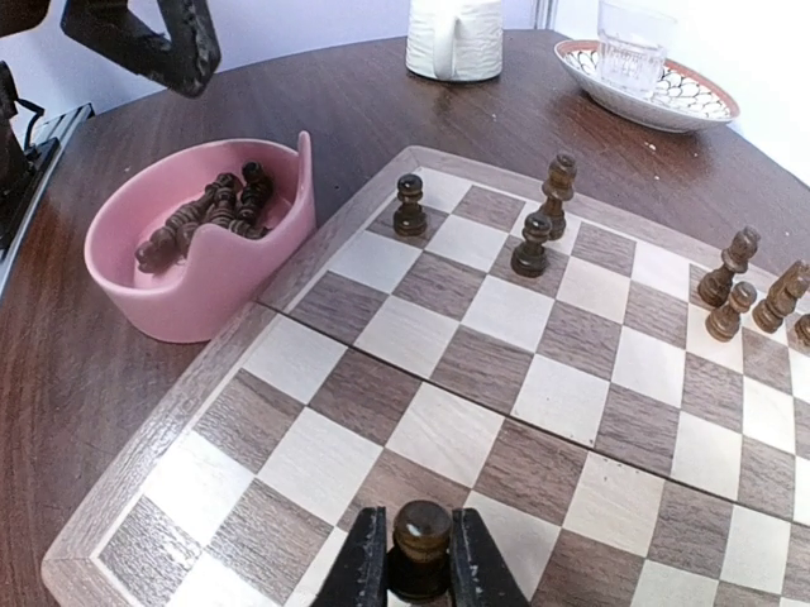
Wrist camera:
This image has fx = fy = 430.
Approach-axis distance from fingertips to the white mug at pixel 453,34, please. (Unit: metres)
about 0.322 m
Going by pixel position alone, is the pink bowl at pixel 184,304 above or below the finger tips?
above
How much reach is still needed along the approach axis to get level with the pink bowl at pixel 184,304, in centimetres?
about 8.6 cm
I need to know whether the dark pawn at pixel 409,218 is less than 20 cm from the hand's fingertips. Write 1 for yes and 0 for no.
1
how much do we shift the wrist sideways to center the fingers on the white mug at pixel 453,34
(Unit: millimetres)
right by 34 mm
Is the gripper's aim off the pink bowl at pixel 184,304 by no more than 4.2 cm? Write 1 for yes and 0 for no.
0
